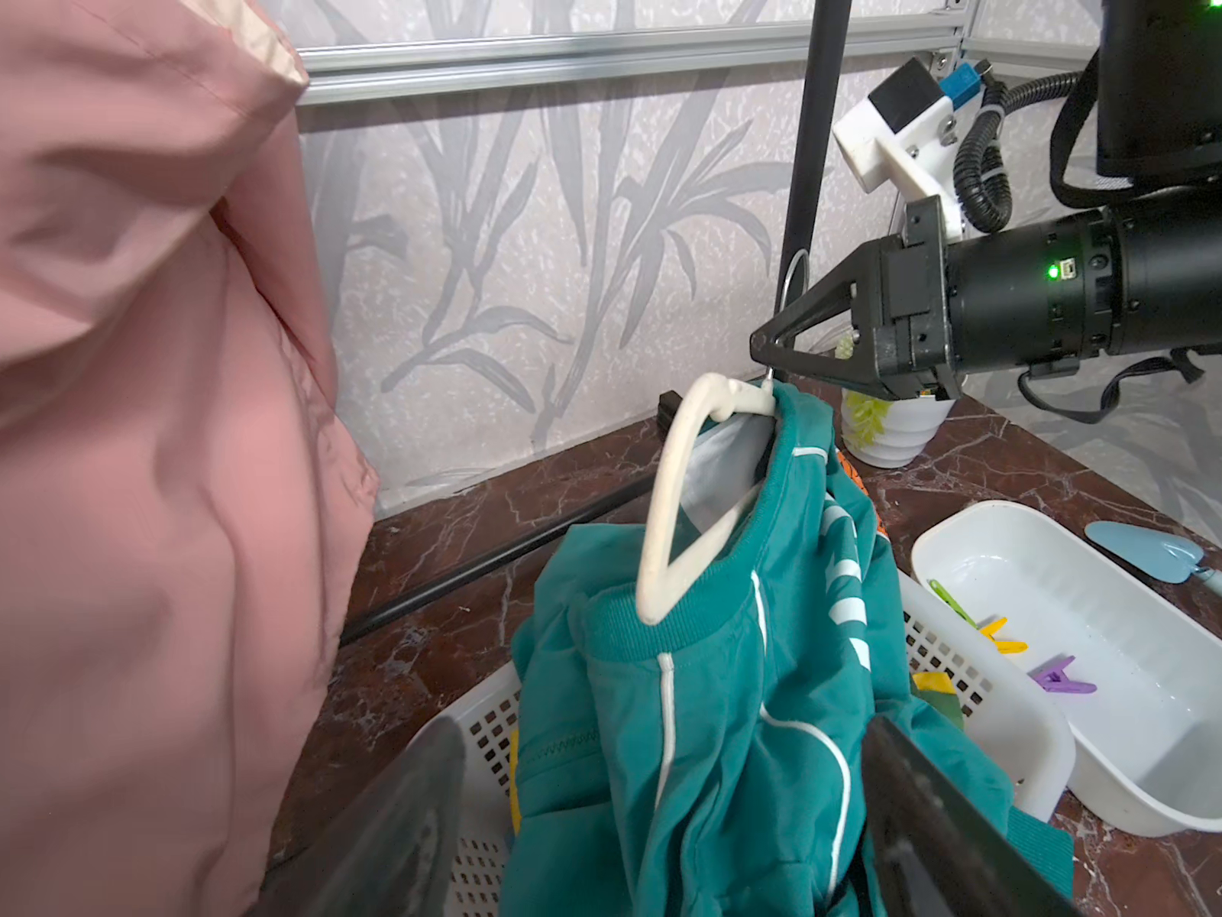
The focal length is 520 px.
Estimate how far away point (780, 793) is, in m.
0.184
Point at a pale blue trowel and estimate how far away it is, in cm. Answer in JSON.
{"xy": [1166, 555], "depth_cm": 50.7}
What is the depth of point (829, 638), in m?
0.222
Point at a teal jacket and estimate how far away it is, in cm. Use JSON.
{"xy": [693, 724], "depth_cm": 19.7}
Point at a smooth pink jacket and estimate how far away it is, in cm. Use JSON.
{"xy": [158, 479], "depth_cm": 26.7}
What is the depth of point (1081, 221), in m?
0.203
